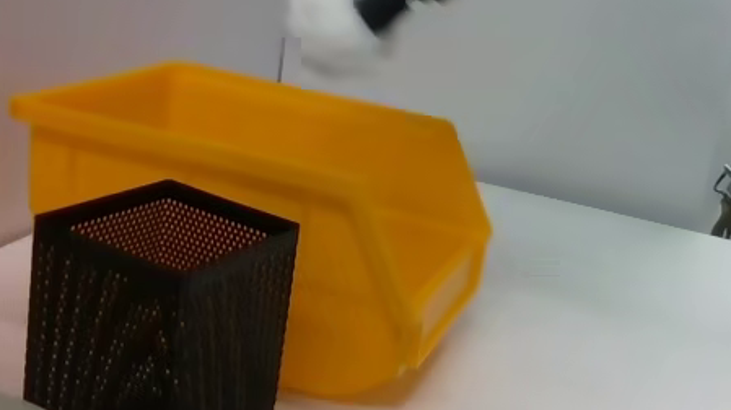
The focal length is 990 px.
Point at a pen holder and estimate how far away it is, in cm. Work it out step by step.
Pixel: (163, 279)
Edge pixels: (29, 329), (281, 357)
Size in pixels = sqrt((281 - 29)**2 + (357 - 329)**2) = 254 px
Physical size ~ 9.7 cm
Distance = focal length * physical size / size in pixels = 990 * 9.7 / 254 = 37.8 cm
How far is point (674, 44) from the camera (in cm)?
84.2
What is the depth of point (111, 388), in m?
0.367
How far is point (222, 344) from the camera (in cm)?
37.8
